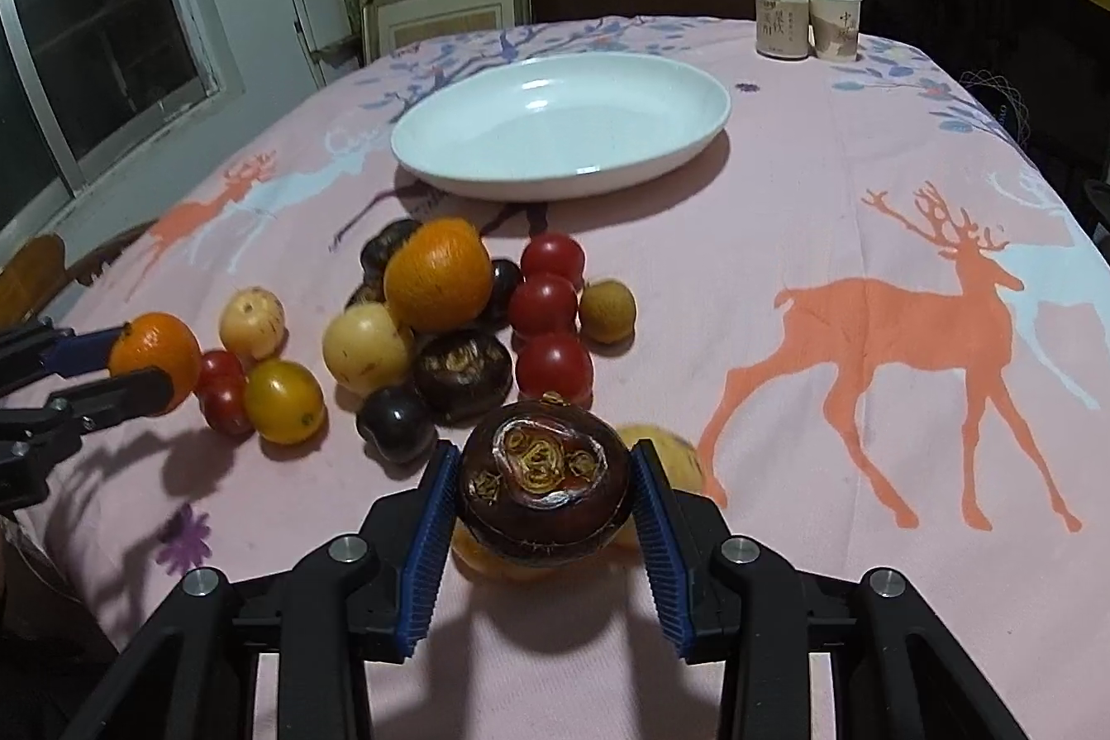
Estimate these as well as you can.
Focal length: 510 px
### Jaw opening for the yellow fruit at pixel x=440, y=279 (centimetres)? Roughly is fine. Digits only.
5

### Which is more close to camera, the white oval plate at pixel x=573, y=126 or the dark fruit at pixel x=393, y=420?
dark fruit

